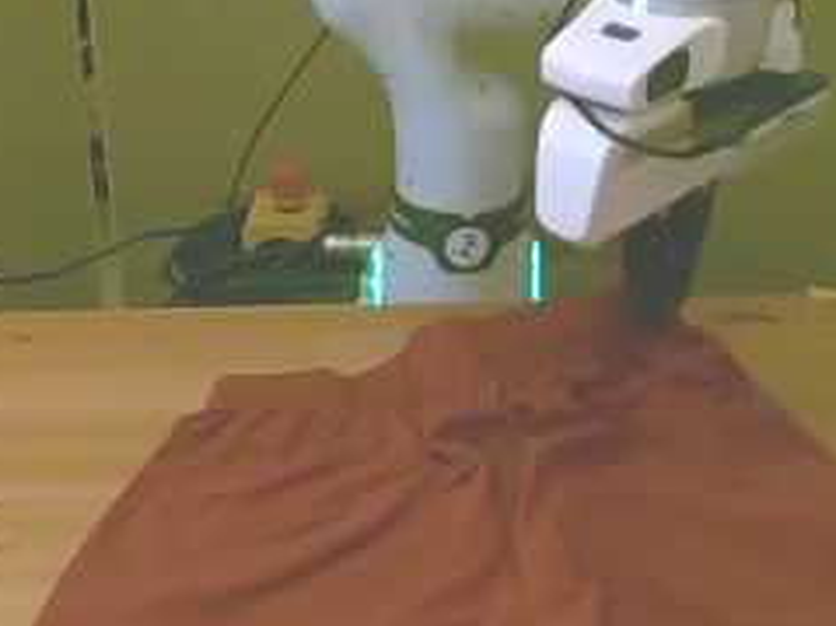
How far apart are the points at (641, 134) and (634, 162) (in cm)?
1.5
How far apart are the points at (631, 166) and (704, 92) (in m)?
0.055
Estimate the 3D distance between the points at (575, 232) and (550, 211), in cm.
1.8
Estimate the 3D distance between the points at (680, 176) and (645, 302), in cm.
9.6
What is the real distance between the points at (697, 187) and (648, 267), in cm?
5.4
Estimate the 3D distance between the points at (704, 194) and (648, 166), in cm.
8.1
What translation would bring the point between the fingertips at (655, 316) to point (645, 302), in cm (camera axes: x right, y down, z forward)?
-1.1, -0.8, -1.5
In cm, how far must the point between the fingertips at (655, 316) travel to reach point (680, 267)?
4.0
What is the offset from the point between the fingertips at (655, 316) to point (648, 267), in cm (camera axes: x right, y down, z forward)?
-1.5, -2.7, -3.7
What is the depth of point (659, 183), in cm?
76.0
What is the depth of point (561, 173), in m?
0.729
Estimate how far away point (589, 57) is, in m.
0.706
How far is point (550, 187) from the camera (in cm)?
73.9
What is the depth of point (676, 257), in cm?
82.6
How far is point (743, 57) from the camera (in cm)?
71.5
